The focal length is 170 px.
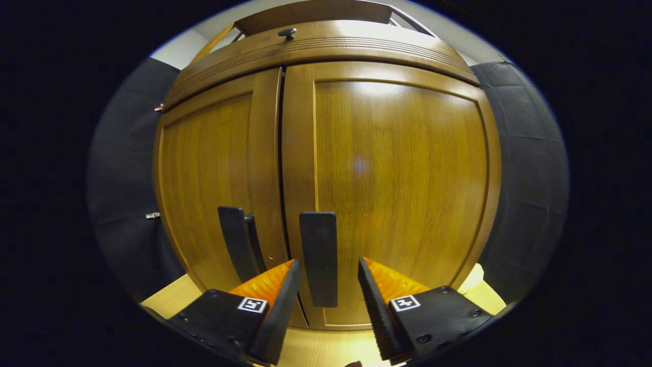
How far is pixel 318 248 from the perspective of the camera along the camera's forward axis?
0.13 meters

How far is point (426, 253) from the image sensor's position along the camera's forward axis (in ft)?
0.53

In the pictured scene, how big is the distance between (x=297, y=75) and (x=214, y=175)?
0.520 ft

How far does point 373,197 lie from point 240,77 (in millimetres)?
230

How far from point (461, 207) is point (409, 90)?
16.3cm

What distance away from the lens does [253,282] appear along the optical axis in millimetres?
90

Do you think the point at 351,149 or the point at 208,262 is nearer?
the point at 351,149

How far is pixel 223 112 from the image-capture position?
0.15 metres

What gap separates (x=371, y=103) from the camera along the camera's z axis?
0.448 feet

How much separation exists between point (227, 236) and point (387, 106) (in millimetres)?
218

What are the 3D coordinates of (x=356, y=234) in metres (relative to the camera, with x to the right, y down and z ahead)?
(0.031, 0.056, 0.161)

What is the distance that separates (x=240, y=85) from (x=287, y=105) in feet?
0.27

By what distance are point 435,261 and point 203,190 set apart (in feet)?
1.05

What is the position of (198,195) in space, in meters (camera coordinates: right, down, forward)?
(-0.169, 0.012, 0.167)

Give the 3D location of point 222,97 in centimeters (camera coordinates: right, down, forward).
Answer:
(-13.1, -12.8, 14.4)

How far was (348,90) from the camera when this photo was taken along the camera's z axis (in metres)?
0.14

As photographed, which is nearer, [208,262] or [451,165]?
[451,165]

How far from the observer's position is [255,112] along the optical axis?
145mm

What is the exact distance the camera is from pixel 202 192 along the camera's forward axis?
0.17 meters

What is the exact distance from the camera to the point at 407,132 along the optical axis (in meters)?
0.14

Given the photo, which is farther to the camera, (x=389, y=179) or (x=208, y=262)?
(x=208, y=262)
